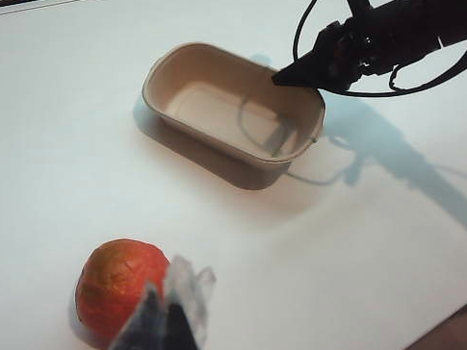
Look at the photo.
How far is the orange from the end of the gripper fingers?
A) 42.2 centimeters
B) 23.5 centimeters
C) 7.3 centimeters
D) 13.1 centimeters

B

